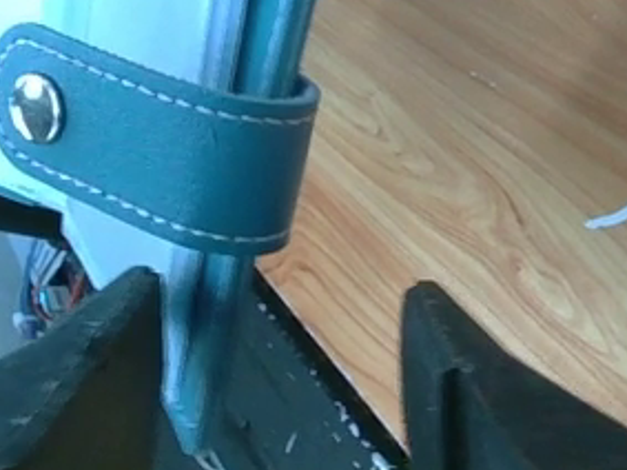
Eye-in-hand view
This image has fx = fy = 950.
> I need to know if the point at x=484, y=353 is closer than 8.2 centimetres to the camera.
no
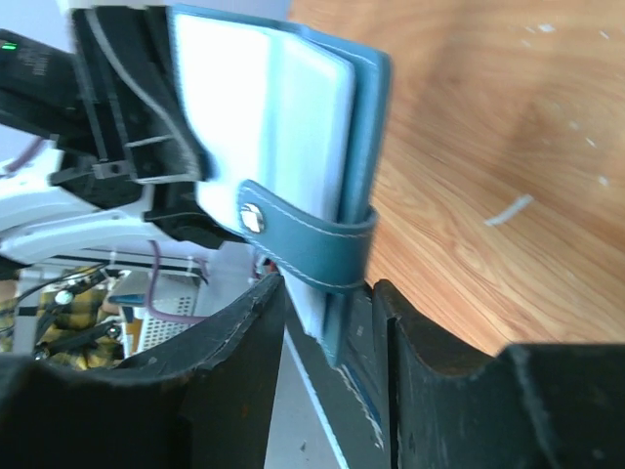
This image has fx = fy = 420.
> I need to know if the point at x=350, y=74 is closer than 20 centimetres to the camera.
yes
